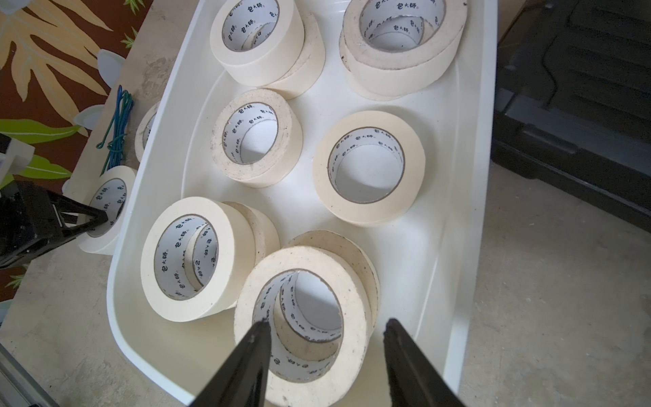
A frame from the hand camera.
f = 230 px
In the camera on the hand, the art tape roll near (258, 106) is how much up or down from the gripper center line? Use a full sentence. In the gripper's frame, the art tape roll near (258, 106)'s up/down displacement from the approach line is 5.9 centimetres up.
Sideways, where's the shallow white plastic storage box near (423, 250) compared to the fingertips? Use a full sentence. The off-center distance of the shallow white plastic storage box from the gripper centerline is 10.1 centimetres to the right.
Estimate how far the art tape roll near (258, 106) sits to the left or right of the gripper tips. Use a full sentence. The left/right gap between the gripper fingers and the art tape roll near (258, 106) measures 8.9 centimetres to the left.
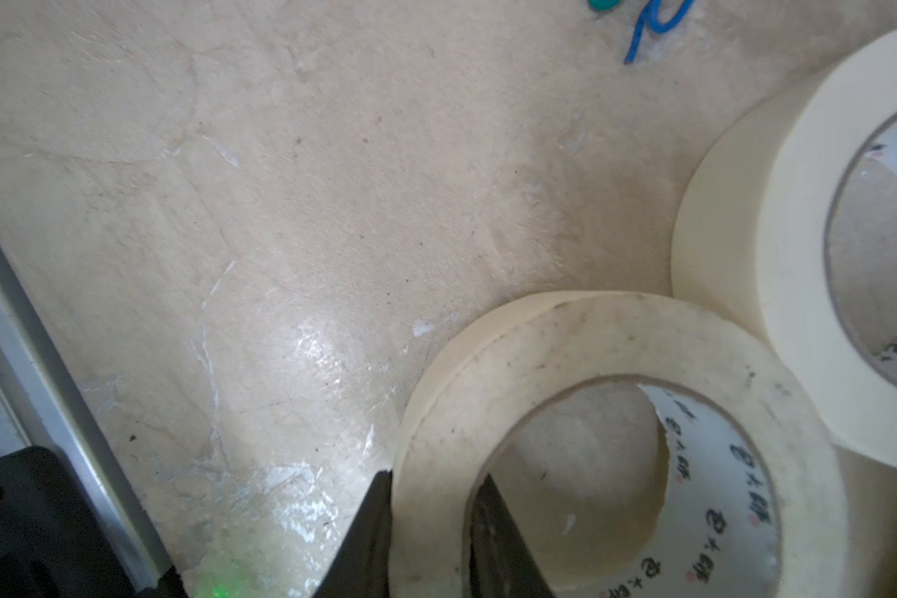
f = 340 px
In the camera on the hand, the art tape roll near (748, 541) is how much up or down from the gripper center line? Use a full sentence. In the gripper's frame, the art tape roll near (748, 541)'s up/down displacement from the approach line is 0.7 centimetres down.
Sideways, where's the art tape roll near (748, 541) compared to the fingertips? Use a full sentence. The off-center distance of the art tape roll near (748, 541) from the gripper centerline is 8.3 centimetres to the right.
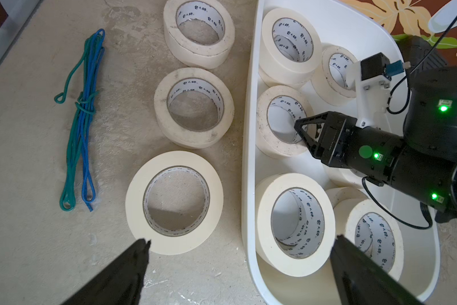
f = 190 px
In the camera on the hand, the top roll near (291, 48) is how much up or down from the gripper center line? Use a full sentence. In the gripper's frame, the top roll near (291, 48)'s up/down displacement from the approach line is 7.0 centimetres up.
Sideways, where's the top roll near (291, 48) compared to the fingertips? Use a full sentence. The off-center distance of the top roll near (291, 48) from the gripper centerline is 9.3 centimetres to the right.
